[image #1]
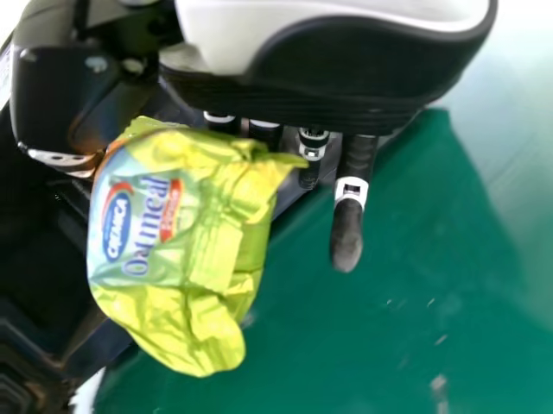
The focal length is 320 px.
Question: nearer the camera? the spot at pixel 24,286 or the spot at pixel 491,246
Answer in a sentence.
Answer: It looks like the spot at pixel 491,246 is nearer.

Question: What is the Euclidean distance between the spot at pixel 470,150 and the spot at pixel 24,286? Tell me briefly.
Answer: ~19.2in

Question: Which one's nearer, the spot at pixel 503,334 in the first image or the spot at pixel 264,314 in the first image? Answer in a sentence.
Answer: I'd say the spot at pixel 503,334 in the first image.

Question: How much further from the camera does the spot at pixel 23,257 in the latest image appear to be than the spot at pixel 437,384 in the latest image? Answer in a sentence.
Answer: It's 9.4in deeper.

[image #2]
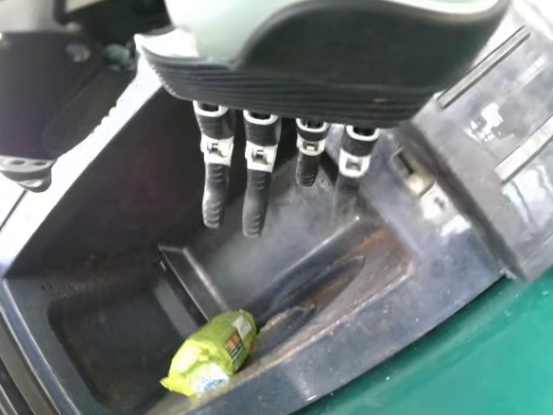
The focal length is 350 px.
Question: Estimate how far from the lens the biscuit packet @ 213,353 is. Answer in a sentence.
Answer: I'd estimate 10.8in.

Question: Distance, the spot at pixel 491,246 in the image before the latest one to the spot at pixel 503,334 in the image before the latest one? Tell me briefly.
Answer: roughly 1.6in

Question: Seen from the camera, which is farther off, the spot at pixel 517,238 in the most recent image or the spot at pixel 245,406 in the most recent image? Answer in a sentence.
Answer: My answer is the spot at pixel 245,406 in the most recent image.

